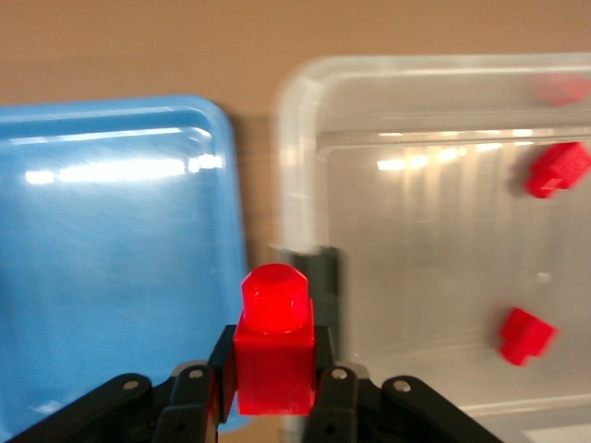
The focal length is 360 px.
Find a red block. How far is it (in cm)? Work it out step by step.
Location: (273, 341)
Edges: (274, 264), (274, 414)
Apparent span = 414 - 264 = 150 px
Real span ≈ 6.0 cm
Distance from the camera = focal length * real span / apparent span = 360 * 6.0 / 150 = 14.4 cm
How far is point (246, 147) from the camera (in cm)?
35.1
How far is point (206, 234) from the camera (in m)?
0.360
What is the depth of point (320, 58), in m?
0.344
